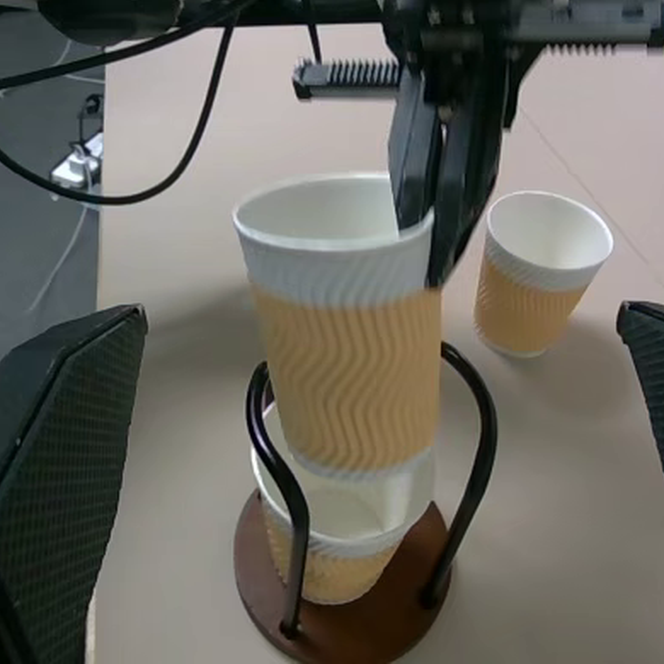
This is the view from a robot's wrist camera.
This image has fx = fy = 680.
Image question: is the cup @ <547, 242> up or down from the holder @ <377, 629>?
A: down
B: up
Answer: B
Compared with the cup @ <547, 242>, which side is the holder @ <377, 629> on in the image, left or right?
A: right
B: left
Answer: B
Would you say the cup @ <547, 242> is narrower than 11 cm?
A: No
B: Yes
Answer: B
